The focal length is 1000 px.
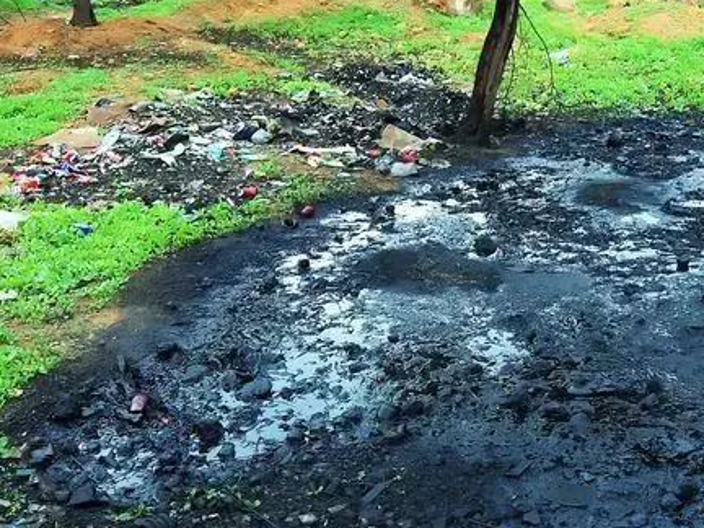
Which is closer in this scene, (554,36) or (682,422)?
(682,422)

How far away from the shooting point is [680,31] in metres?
16.4

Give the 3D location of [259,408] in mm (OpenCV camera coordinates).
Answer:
(-523, 852, 6038)

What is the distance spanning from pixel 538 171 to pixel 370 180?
177 centimetres

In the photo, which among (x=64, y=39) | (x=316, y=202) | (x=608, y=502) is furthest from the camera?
(x=64, y=39)

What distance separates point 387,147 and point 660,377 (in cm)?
591

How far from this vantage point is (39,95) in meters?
13.7

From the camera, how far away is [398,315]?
7107mm

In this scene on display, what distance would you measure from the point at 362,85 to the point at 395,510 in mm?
10186

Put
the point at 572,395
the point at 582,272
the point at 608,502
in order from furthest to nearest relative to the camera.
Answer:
the point at 582,272, the point at 572,395, the point at 608,502

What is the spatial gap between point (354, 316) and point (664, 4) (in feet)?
44.4

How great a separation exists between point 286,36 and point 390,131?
6.88 meters

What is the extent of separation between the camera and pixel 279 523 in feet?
16.0

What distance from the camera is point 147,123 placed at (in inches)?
468

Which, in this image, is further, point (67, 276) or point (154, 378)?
point (67, 276)

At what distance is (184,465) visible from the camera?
549cm

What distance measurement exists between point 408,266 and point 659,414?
9.90 feet

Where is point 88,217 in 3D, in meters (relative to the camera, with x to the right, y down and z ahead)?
(-2.25, -0.40, 9.30)

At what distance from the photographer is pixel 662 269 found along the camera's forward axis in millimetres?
7510

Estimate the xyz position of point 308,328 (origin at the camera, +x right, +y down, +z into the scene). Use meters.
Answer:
(-0.28, 0.45, 7.06)

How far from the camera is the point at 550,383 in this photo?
587cm

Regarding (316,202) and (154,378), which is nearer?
(154,378)

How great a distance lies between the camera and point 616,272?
752cm
